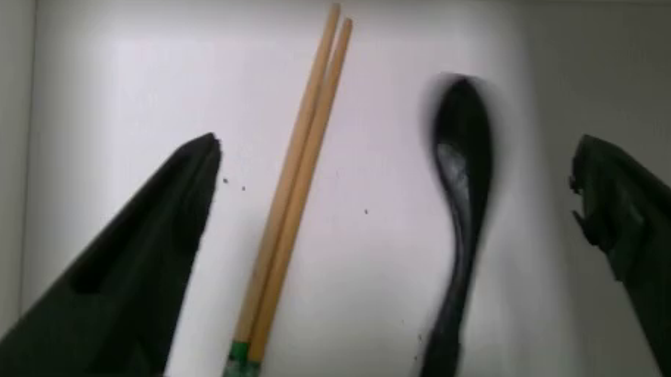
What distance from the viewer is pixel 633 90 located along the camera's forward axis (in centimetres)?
24.8

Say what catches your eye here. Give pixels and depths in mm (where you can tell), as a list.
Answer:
- black spoon (461, 176)
- drawer floor (149, 118): 222 mm

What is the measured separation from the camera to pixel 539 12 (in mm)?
249

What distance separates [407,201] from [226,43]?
11.4cm

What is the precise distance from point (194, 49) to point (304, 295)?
125 mm

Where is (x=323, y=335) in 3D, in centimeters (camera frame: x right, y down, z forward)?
(-0.5, 6.3, 21.3)

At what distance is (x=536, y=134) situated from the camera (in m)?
0.238

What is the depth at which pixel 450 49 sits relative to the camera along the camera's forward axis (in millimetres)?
240

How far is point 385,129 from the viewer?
22.9cm

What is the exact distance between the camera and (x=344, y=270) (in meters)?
0.218

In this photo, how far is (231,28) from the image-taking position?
23.0 centimetres

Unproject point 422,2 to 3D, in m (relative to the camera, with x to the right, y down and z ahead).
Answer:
(0.045, -0.097, 0.242)

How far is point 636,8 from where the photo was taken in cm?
25.7

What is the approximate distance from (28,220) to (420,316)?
0.174 metres

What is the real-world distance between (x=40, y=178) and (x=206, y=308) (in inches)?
3.60
